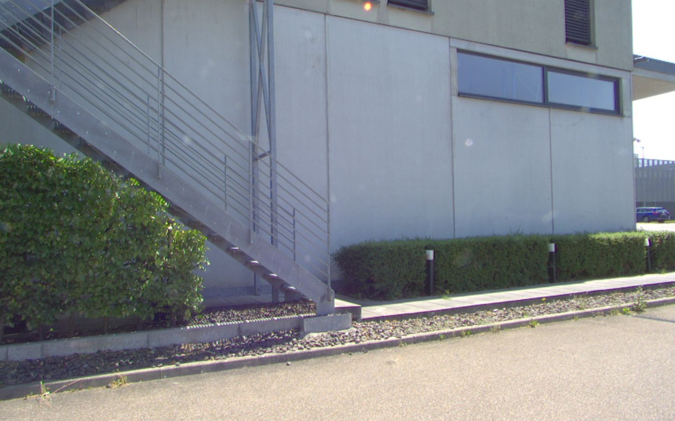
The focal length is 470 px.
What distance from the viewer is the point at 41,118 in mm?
5226

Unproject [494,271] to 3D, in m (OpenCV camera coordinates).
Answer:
(2.73, 1.04, 8.60)

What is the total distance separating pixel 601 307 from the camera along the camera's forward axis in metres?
7.76

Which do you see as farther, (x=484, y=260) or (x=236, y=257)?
(x=484, y=260)

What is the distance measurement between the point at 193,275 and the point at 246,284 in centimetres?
253

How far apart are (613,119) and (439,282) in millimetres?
7454

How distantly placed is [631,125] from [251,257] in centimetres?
1099

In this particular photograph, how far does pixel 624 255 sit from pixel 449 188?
397 centimetres

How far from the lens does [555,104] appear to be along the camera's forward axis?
11567mm

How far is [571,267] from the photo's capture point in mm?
9596

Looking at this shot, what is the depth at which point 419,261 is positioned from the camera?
25.7ft

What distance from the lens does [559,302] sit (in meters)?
7.76

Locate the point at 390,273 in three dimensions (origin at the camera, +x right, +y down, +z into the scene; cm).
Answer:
(82, 95, 756)

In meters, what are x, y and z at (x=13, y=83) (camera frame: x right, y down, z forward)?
(-3.12, -1.17, 4.29)

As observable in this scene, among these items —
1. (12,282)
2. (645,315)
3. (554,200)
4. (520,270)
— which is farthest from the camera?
(554,200)

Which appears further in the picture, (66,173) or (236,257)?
(236,257)

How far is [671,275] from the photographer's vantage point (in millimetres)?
10515

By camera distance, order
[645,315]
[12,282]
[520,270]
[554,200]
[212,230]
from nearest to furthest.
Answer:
[12,282]
[212,230]
[645,315]
[520,270]
[554,200]

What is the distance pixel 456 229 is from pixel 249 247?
18.4 ft

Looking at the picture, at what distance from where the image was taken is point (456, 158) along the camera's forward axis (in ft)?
32.5

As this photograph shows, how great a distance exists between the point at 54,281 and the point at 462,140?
26.2ft

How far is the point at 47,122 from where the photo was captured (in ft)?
17.2
